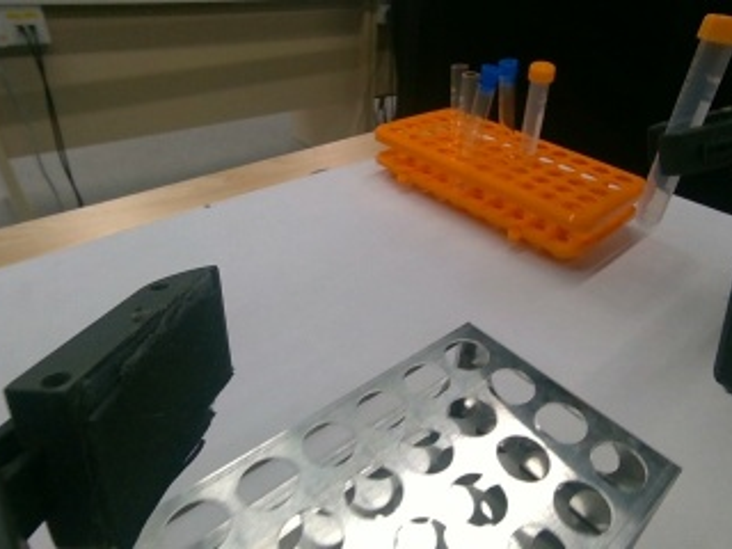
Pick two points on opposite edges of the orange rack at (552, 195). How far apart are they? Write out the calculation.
Actual span ≈ 24.8 cm
Edges: (376, 131), (619, 225)
Span in the image = √((619 - 376)² + (225 - 131)²) = 261 px
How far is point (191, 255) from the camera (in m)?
0.381
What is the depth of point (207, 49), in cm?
147.3
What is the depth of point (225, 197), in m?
0.501
